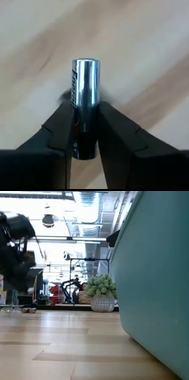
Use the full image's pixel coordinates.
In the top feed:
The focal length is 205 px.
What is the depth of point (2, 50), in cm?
18.9
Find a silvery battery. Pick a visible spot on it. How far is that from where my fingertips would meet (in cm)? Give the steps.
Where the fingertips would meet: pixel (85, 113), depth ≈ 11.0 cm
Silvery battery: pixel (84, 85), depth ≈ 9.7 cm
Ahead = object depth - fingertip depth = 9.7 - 11.0 = -1.3 cm
Right of the fingertips ≈ -0.1 cm
Down from the fingertips ≈ -1.5 cm
Distance = √(ahead² + right² + down²) = √((-1.3)² + (-0.1)² + (-1.5)²) = 2.0 cm
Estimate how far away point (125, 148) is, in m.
0.062
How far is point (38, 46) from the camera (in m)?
0.189
